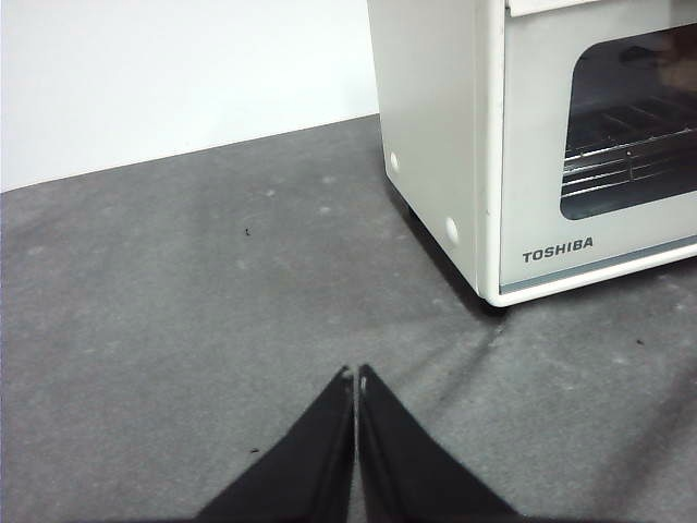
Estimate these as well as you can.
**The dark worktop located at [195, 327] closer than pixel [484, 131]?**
No.

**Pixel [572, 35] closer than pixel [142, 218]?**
Yes.

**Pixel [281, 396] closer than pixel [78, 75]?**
Yes.

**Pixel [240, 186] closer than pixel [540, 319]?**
No.

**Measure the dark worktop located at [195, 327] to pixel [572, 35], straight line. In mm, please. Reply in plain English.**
Close to 287 mm.

